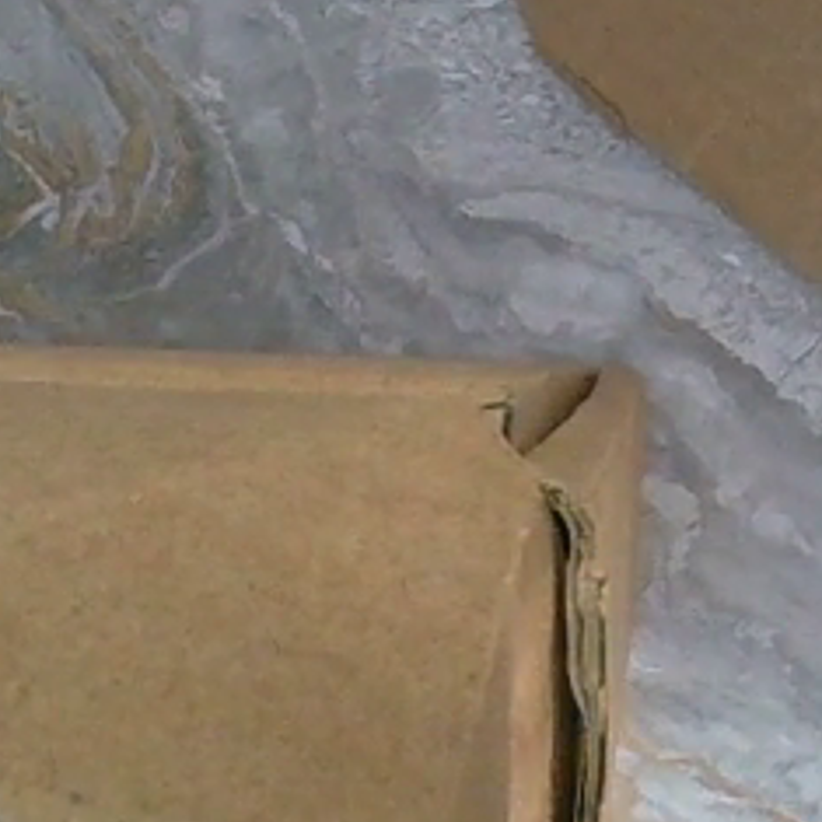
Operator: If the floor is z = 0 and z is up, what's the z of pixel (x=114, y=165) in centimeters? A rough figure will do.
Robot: It's 0 centimeters up.
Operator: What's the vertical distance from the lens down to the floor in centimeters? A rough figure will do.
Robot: It's 26 centimeters up.
